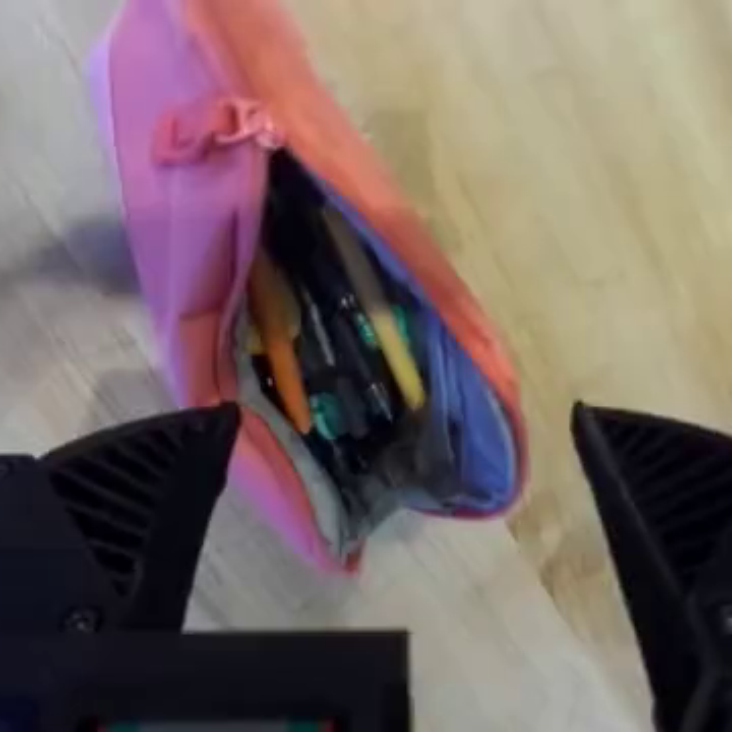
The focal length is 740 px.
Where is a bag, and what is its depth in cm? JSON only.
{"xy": [242, 161], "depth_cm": 21.6}
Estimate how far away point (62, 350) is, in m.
0.293
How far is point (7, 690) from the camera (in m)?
0.097
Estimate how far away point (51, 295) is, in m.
0.289
